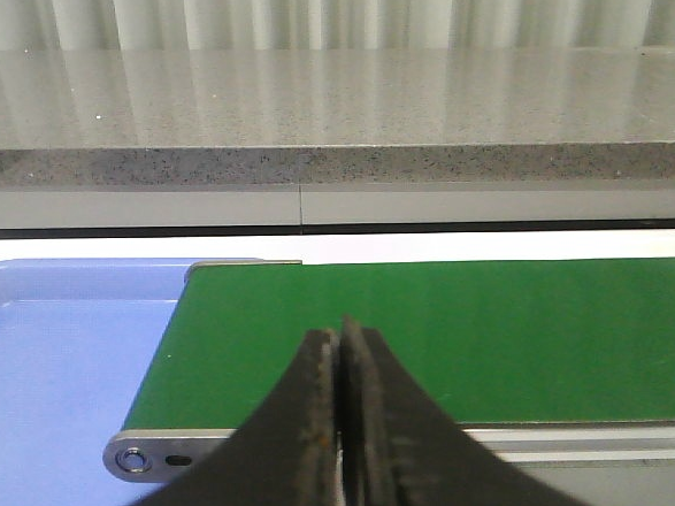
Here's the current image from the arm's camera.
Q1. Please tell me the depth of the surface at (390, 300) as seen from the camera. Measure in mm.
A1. 348 millimeters.

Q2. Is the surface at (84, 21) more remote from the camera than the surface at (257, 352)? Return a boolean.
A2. True

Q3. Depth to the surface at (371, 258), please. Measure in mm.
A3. 536 millimeters.

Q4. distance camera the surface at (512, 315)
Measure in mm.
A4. 331 millimeters.

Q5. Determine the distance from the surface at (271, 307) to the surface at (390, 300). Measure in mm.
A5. 73 millimeters.

